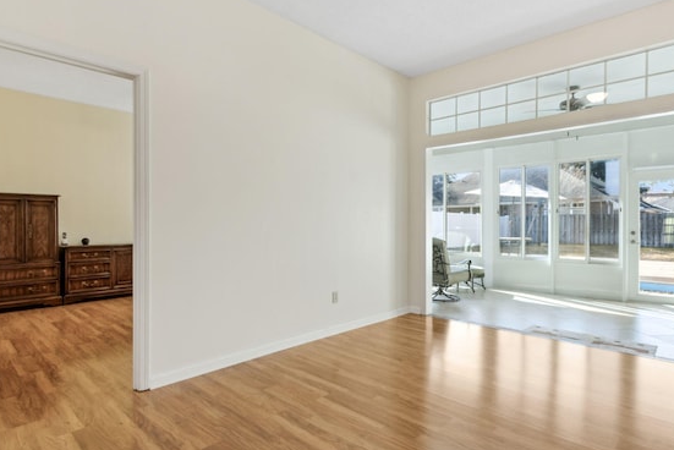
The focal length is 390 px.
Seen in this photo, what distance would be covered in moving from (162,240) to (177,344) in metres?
0.80

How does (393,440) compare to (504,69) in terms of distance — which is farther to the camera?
(504,69)

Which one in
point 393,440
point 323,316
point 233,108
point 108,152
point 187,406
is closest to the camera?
point 393,440

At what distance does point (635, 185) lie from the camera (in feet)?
19.9

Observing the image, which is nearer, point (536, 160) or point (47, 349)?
point (47, 349)

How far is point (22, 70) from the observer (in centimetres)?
504

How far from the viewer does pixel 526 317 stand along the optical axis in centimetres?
493

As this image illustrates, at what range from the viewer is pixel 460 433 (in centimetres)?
214

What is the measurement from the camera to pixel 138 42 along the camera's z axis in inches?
112

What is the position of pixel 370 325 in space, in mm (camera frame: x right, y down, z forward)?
(395, 1186, 4538)

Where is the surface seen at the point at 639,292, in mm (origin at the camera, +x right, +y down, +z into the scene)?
(4886, 1097, 6001)

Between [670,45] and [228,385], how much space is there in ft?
15.4

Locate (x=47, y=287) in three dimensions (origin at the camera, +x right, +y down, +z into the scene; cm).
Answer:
(-407, 89, 571)

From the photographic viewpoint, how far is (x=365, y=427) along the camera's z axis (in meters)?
2.24

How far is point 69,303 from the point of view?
584 cm

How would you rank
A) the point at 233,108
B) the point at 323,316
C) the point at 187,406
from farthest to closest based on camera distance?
the point at 323,316, the point at 233,108, the point at 187,406

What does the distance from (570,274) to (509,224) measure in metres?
1.42

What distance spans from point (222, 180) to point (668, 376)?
3900 mm

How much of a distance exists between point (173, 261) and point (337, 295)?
1.84 m

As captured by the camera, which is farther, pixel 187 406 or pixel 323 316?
pixel 323 316

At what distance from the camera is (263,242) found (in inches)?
141

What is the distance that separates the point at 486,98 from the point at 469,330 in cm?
272

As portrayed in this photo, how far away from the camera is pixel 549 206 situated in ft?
22.8
